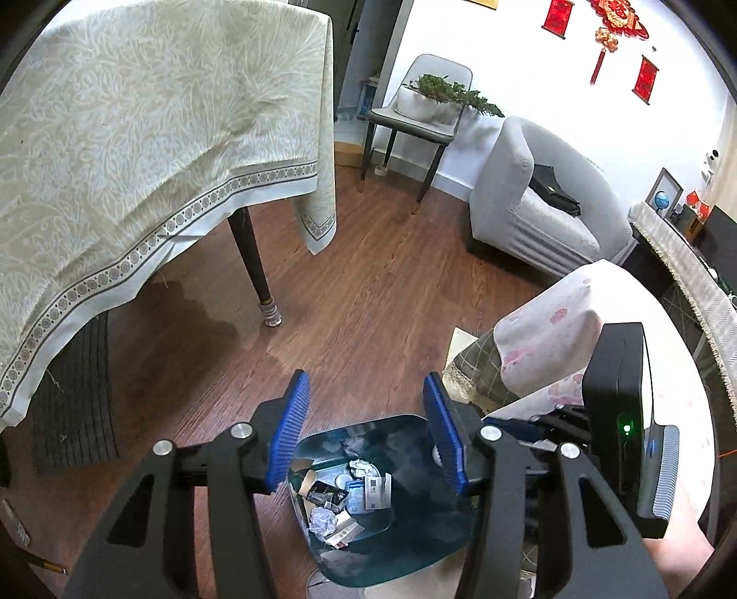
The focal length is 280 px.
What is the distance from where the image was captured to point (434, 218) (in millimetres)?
1339

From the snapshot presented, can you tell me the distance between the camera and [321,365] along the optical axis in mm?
708

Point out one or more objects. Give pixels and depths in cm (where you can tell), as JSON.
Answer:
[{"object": "dark teal trash bin", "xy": [414, 549]}, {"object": "chair", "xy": [414, 129], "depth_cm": 105.4}, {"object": "beige cloth", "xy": [137, 138]}]

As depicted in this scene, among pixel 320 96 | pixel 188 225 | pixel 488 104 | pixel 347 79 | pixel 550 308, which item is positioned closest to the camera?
pixel 188 225

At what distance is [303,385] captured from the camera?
11.3cm

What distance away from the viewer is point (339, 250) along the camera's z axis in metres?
1.01

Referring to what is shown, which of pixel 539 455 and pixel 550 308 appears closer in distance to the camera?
pixel 539 455

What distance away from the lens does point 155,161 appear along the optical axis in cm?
17.6

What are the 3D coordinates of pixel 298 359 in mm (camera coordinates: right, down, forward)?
(-173, 138, 705)

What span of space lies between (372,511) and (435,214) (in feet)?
4.32

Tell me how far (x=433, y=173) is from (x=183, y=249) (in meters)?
1.19

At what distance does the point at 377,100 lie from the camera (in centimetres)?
139.4

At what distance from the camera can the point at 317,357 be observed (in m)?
0.72

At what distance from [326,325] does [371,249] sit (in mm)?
405

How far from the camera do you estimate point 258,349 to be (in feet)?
2.27

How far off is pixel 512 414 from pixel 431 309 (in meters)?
0.64

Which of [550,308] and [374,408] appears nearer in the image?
[550,308]

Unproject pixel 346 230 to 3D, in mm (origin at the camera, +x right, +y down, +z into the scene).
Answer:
(-80, -303, 1112)
